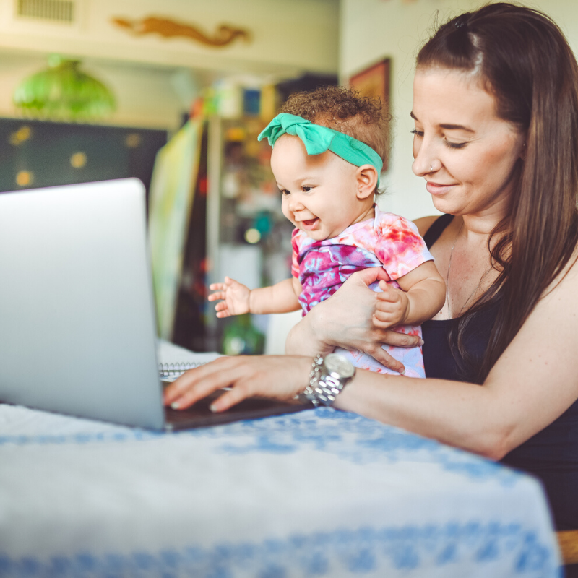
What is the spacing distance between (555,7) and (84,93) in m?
2.88

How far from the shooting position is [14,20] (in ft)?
12.9

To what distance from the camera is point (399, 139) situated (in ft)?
10.2

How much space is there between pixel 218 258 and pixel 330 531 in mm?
3704

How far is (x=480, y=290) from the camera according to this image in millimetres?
1169

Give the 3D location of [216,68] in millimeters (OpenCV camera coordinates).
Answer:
(-545, -1656, 4352)

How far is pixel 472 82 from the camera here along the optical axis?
3.37 feet

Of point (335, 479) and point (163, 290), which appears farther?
point (163, 290)

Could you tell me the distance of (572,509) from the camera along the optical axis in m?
0.97

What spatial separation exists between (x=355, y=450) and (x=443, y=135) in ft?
2.34

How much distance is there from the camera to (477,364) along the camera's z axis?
1.06 metres

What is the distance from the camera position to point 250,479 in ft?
1.53

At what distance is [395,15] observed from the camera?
3.22 metres

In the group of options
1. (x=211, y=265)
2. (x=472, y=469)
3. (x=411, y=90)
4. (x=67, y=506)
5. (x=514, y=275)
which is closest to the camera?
(x=67, y=506)

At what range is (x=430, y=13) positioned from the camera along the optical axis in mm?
2867

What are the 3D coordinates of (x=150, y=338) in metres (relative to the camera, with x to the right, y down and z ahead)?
(-0.14, 0.05, 0.58)

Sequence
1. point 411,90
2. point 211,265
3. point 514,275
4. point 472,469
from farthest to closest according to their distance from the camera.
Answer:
point 211,265, point 411,90, point 514,275, point 472,469

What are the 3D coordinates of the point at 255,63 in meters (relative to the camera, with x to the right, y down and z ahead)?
(-0.26, -1.72, 4.43)

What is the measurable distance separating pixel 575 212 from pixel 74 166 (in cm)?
391

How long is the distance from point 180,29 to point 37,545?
4383 mm

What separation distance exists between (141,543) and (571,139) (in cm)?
99

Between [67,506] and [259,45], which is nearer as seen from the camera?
[67,506]

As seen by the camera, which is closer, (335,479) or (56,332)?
(335,479)
